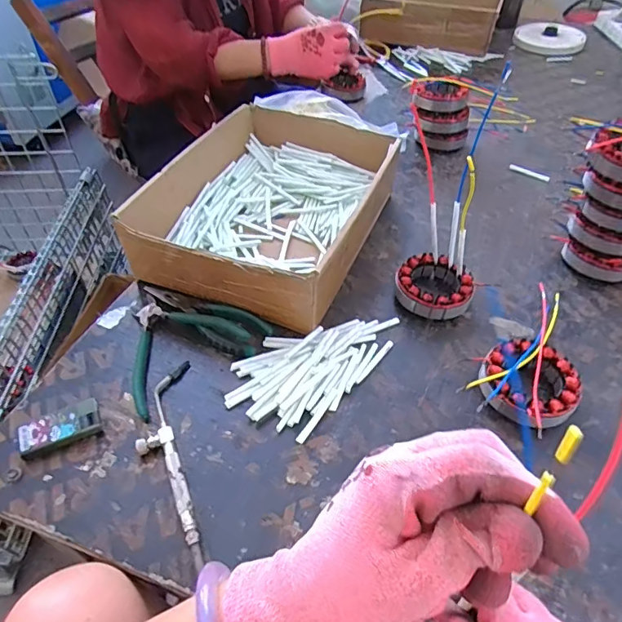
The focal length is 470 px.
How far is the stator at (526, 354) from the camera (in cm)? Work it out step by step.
Edges: (558, 291), (494, 409)
Real size: about 13.2 cm
Apparent size = sqrt((558 - 494)^2 + (409 - 291)^2) = 134 px
Depth = focal length * real size / apparent size = 470 * 13.2 / 134 = 46.3 cm
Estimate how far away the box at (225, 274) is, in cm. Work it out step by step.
Edges: (117, 208), (343, 283)
Real size: about 30.5 cm
Apparent size = sqrt((343 - 117)^2 + (283 - 208)^2) = 238 px
Depth = focal length * real size / apparent size = 470 * 30.5 / 238 = 60.2 cm
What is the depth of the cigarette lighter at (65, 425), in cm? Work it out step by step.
Edges: (17, 444), (99, 412)
Real size: about 8.0 cm
Apparent size = sqrt((99 - 17)^2 + (444 - 412)^2) = 88 px
Depth = focal length * real size / apparent size = 470 * 8.0 / 88 = 42.7 cm
